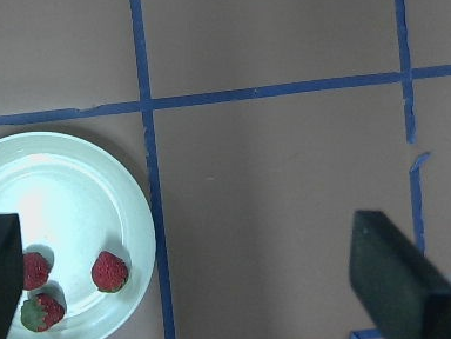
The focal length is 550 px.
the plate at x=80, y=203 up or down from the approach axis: down
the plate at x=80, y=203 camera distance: 48.8 cm
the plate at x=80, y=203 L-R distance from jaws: left by 7.6 cm
